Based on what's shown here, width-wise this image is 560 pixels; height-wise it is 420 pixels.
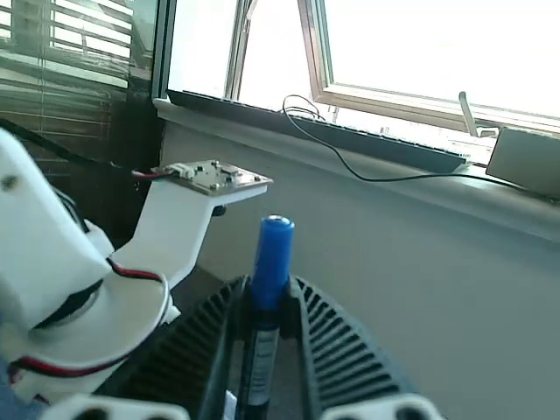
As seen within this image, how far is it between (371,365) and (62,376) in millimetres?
88

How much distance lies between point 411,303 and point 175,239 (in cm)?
38.3

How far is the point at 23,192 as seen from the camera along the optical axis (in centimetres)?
9.8

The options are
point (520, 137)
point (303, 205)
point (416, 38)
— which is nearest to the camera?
point (520, 137)

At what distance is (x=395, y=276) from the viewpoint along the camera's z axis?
0.483 metres

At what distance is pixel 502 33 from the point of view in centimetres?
72.0

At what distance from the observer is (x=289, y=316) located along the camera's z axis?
4.66 inches

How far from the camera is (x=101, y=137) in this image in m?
0.701

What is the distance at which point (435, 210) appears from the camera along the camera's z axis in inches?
17.14

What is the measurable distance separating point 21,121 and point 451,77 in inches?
30.75

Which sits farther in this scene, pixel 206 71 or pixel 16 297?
pixel 206 71

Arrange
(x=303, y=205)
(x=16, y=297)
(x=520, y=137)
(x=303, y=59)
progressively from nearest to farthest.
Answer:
(x=16, y=297) < (x=520, y=137) < (x=303, y=205) < (x=303, y=59)

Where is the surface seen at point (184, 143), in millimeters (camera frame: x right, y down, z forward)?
(-191, -122, 709)

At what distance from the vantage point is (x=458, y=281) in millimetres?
436

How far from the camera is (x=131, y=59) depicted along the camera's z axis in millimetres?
697

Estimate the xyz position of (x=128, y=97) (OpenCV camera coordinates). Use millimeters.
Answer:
(-292, -204, 712)

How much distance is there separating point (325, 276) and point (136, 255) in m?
0.417

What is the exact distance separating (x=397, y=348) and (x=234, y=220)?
0.320m

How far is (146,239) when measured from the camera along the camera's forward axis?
164 millimetres

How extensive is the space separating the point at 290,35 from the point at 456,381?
81.7 centimetres

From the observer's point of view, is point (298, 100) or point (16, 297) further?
point (298, 100)

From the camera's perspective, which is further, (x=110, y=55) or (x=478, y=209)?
(x=110, y=55)

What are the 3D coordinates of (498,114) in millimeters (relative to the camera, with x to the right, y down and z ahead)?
(406, -188, 773)
